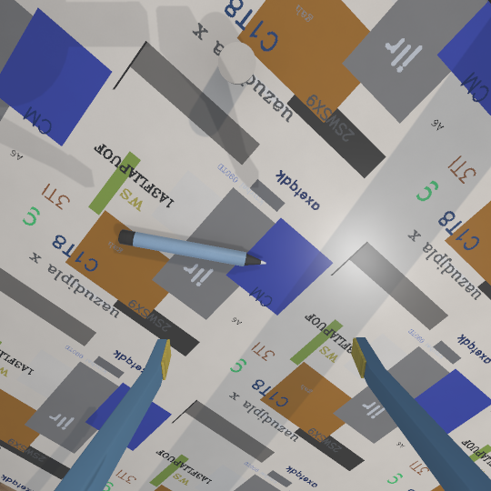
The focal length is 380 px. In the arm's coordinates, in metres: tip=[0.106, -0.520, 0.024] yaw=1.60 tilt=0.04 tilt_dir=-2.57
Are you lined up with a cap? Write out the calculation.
Cap: at (236, 63)
Spot straight below the gripper: (255, 259)
Gap right in the image: about -0.012 m
Gap up in the image: about 0.128 m
Image right, in the arm's axes = (cos(yaw), sin(yaw)) = (cos(1.60), sin(1.60)) = (-0.029, 1.000)
Image up, in the arm's axes = (-sin(yaw), cos(yaw)) = (-1.000, -0.029)
Move = gap right * image right + gap up * image up = -0.012 * (-0.029, 1.000) + 0.128 * (-1.000, -0.029) = (-0.128, -0.016) m
New position = tip + move = (0.106, -0.520) + (-0.128, -0.016) = (-0.022, -0.536) m
Distance to move = sqrt((-0.128)^2 + (-0.016)^2) = 0.129 m
Lined up (within 0.02 m)? 0.129 >= 0.02, so no
